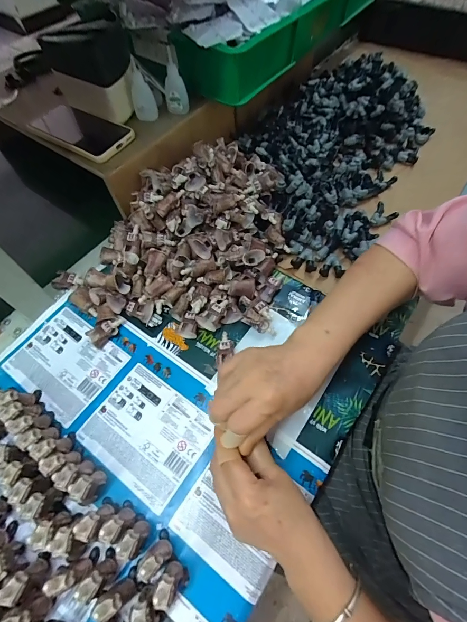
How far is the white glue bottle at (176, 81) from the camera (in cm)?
48.2
